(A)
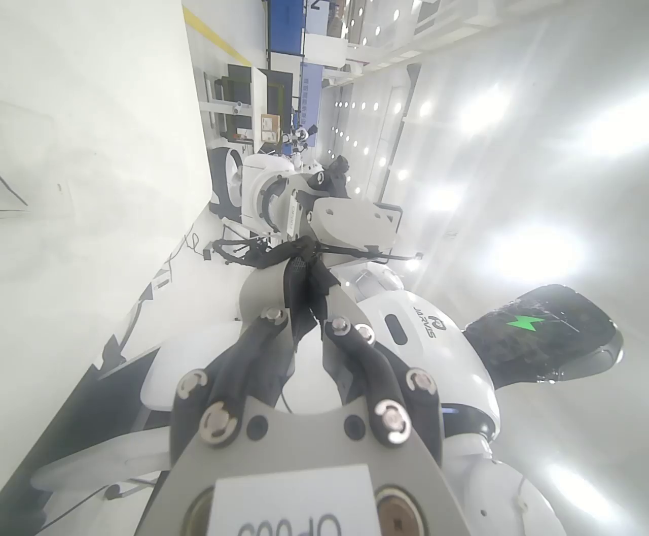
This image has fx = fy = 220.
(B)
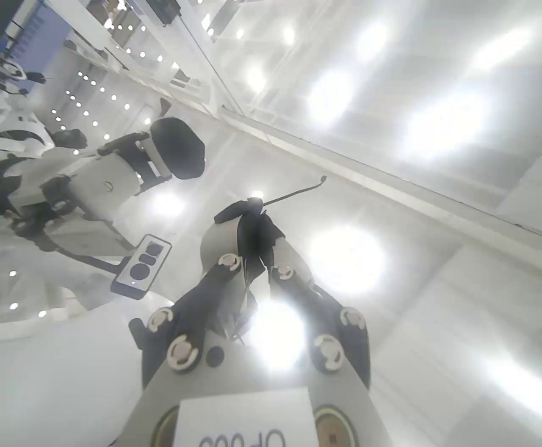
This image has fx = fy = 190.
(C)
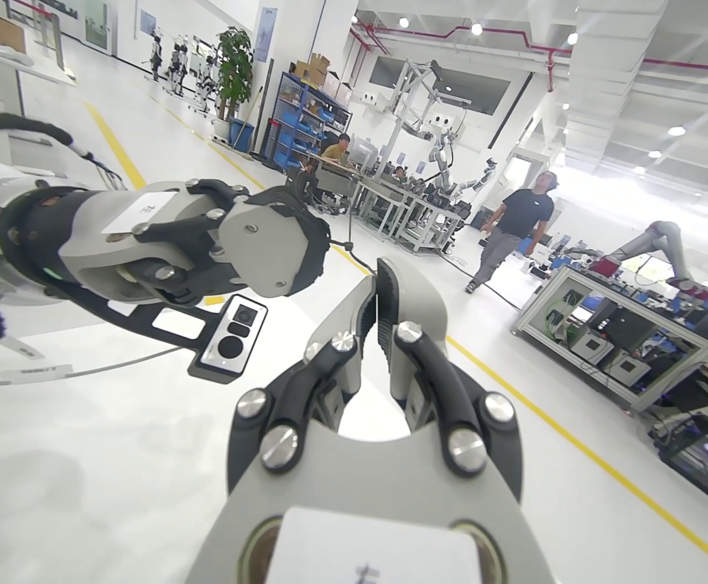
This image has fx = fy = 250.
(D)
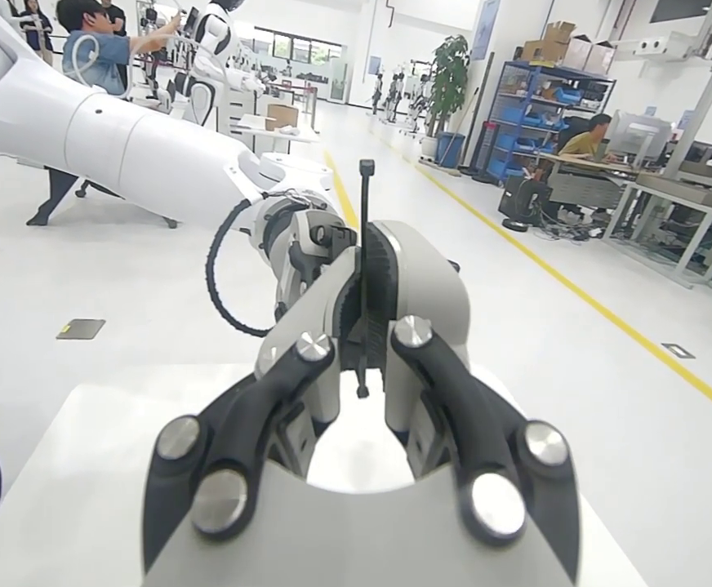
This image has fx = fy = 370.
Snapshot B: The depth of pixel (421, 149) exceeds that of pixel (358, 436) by 1.97 m.
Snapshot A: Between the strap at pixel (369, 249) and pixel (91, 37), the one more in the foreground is the strap at pixel (369, 249).
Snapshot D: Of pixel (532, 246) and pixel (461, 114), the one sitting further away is pixel (461, 114).
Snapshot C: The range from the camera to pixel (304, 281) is 0.15 m.
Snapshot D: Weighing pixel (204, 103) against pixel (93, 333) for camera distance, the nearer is pixel (93, 333).
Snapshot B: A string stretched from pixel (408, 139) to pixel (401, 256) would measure 1.33 m.
